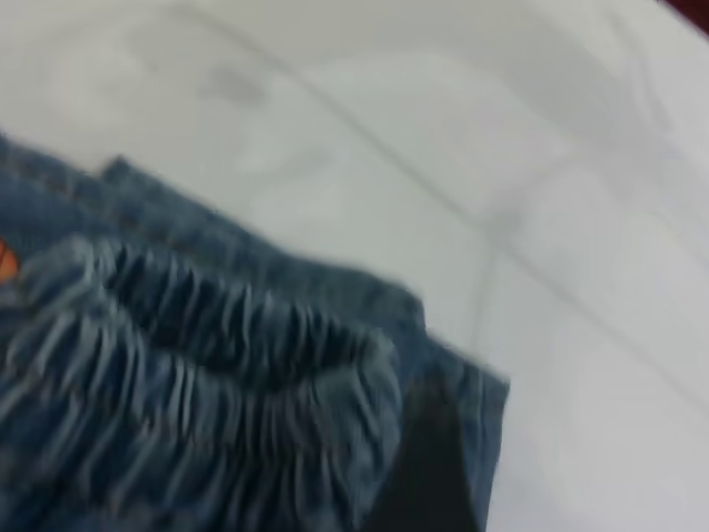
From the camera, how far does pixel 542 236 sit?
0.318m

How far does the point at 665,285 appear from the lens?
333 mm

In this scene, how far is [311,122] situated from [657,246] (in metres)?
0.170

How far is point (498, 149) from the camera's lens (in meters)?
0.328

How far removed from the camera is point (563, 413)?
0.942 ft

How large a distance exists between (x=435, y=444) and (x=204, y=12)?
24.2cm

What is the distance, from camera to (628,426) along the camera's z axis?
0.972 ft

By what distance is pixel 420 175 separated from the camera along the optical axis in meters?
0.306

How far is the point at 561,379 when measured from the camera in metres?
0.293

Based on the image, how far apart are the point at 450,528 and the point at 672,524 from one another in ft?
0.791

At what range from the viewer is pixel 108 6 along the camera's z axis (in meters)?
0.282

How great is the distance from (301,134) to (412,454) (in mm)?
207

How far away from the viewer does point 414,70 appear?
1.074 ft

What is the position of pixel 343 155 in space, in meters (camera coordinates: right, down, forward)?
(-0.004, -0.044, 0.295)

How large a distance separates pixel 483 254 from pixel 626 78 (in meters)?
0.147

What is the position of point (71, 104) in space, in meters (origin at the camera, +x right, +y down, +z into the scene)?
(-0.099, -0.057, 0.261)

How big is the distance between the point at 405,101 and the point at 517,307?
0.100 meters

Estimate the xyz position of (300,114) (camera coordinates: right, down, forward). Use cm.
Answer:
(-2.2, -6.0, 29.5)
